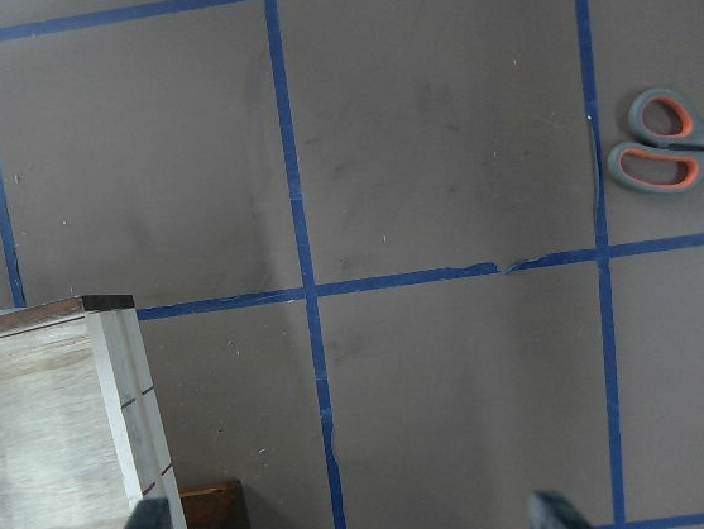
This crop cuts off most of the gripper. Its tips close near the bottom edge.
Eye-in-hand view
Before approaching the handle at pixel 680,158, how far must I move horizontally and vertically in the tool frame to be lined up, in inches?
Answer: 11.1 in right / 5.3 in up
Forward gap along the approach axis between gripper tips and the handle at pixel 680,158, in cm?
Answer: 31.5 cm
